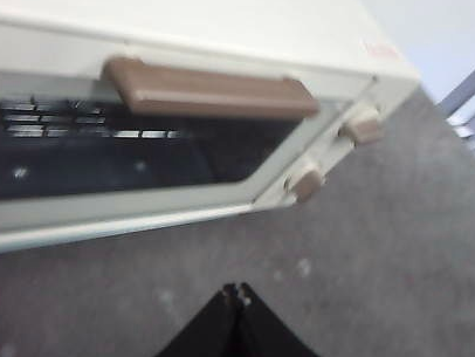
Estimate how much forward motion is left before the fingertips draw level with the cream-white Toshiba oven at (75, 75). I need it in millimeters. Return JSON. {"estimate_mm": 148}
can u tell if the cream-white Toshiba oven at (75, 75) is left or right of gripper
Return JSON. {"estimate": "left"}
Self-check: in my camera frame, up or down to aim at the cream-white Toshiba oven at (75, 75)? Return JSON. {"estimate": "up"}
